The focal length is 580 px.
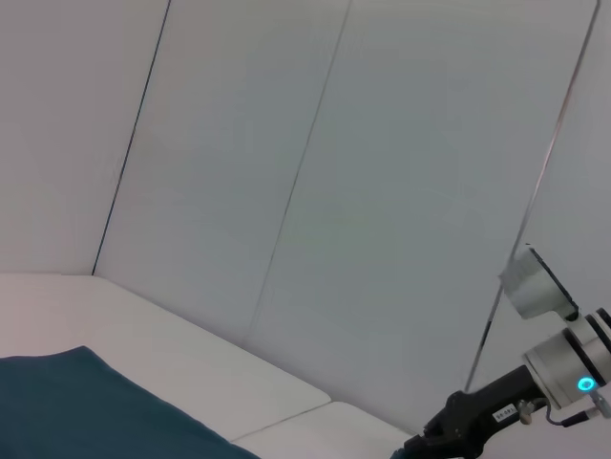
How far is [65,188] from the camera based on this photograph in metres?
1.067

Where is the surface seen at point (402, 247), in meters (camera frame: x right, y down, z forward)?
(0.162, 0.022, 0.907)

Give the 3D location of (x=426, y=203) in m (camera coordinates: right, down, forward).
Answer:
(0.196, -0.046, 0.895)

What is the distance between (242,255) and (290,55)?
0.361m

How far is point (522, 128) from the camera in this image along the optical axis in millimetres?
839

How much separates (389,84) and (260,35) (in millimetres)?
269

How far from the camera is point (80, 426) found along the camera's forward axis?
0.589 m

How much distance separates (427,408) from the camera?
34.38 inches

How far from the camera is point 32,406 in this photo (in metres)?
0.593

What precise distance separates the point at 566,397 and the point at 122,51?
92.7 cm

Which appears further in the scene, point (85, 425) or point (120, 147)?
point (120, 147)

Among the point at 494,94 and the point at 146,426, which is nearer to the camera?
the point at 146,426

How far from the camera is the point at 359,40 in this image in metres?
0.965

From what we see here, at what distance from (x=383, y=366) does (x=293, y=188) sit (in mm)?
331

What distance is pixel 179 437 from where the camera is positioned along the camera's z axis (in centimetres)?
62.9

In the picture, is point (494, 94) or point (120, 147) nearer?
point (494, 94)

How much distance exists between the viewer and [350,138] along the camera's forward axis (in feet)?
3.148

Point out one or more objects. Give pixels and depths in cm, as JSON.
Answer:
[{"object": "shirt", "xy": [87, 406], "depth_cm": 63.2}]
